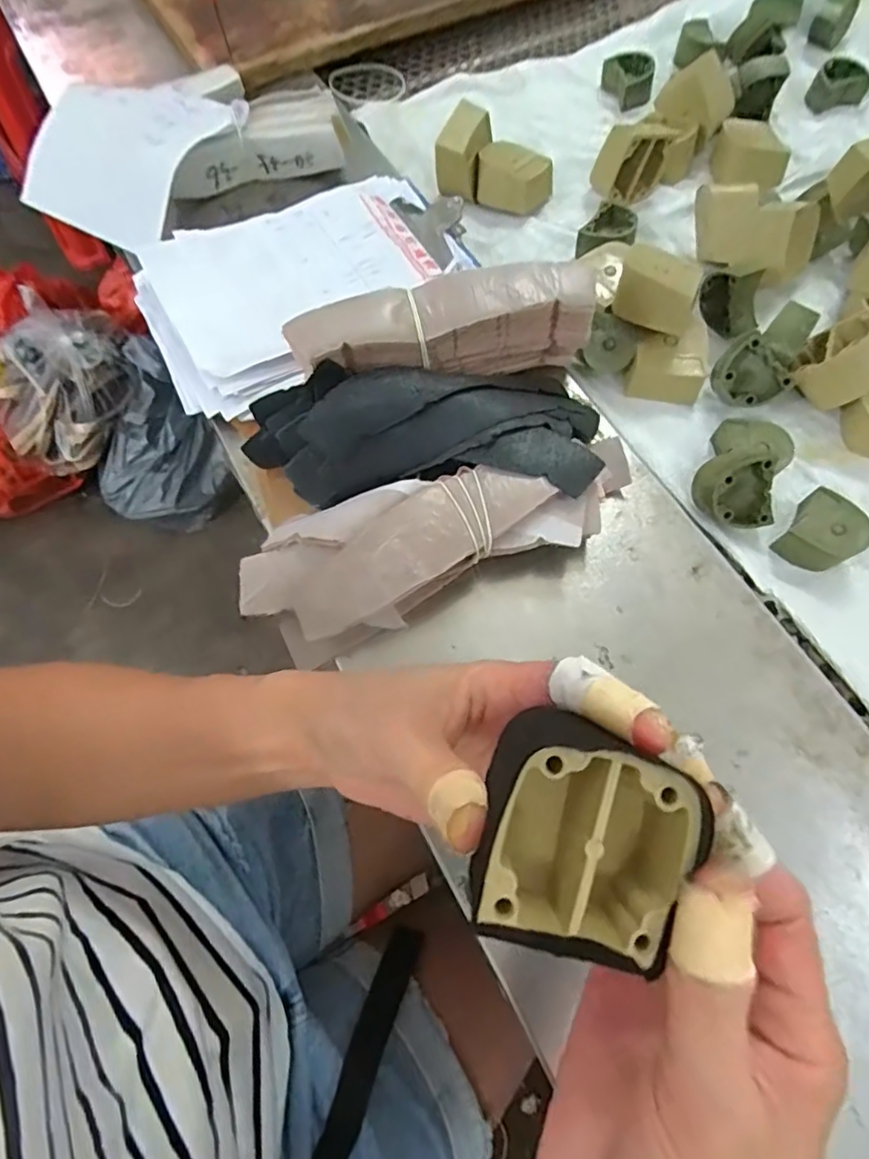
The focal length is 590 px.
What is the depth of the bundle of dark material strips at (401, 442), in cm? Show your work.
Endpoints: (245, 442), (599, 424)
True span ≈ 21.8 cm
Apparent span = √((599 - 245)² + (442 - 424)²) = 354 px
Depth = focal length · true span / apparent span = 590 · 21.8 / 354 = 36.3 cm
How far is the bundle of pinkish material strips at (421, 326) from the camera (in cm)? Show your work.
Endpoints: (286, 342), (595, 310)
True span ≈ 19.6 cm
Apparent span = √((595 - 286)² + (342 - 310)²) = 311 px
Depth = focal length · true span / apparent span = 590 · 19.6 / 311 = 37.2 cm
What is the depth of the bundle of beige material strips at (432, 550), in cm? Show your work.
Endpoints: (242, 615), (620, 442)
True span ≈ 24.3 cm
Apparent span = √((620 - 242)² + (615 - 442)²) = 416 px
Depth = focal length · true span / apparent span = 590 · 24.3 / 416 = 34.5 cm
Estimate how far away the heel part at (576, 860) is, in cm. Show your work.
Endpoints: (616, 735), (555, 956)
True span ≈ 6.7 cm
Apparent span = √((616 - 555)² + (956 - 735)²) = 229 px
Depth = focal length · true span / apparent span = 590 · 6.7 / 229 = 17.3 cm
